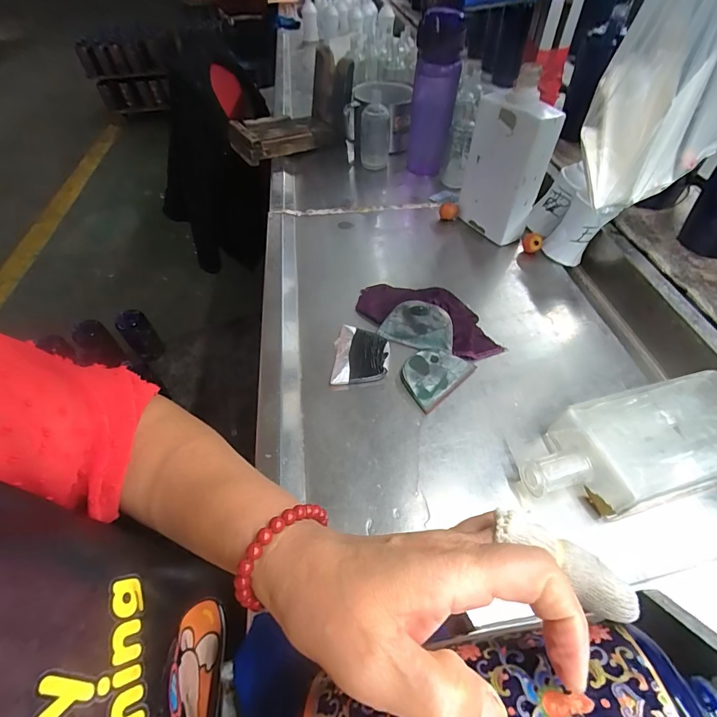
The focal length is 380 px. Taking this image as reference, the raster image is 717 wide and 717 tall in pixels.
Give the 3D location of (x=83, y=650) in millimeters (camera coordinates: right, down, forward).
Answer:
(-122, 130, 169)

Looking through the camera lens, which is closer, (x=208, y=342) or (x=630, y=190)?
(x=630, y=190)

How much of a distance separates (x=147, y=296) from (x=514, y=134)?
160.0cm

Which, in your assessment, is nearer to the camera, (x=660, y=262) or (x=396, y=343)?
(x=396, y=343)

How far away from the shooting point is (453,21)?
1.846 ft

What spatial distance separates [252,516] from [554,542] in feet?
0.486

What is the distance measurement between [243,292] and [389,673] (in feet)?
4.776

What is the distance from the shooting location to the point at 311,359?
43.2 cm

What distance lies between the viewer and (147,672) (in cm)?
19.1

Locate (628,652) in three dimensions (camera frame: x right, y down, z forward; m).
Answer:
(0.110, 0.120, 0.155)

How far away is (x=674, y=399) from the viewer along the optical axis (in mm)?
346

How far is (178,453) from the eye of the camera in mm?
249

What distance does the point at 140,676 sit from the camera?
0.613 feet

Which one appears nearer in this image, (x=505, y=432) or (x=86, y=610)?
(x=86, y=610)

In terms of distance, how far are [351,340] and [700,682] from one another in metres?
0.359

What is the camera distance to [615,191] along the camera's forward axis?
0.354m

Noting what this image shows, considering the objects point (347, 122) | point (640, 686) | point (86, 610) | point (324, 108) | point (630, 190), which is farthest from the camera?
point (324, 108)

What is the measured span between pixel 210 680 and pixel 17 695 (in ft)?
0.520

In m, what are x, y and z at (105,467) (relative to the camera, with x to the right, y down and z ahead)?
(-0.162, 0.070, 0.243)

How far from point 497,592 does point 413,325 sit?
12.69 inches

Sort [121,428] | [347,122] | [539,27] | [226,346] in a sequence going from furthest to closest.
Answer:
[226,346]
[347,122]
[539,27]
[121,428]

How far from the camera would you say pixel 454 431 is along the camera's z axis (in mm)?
373

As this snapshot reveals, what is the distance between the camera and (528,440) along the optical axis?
1.216ft
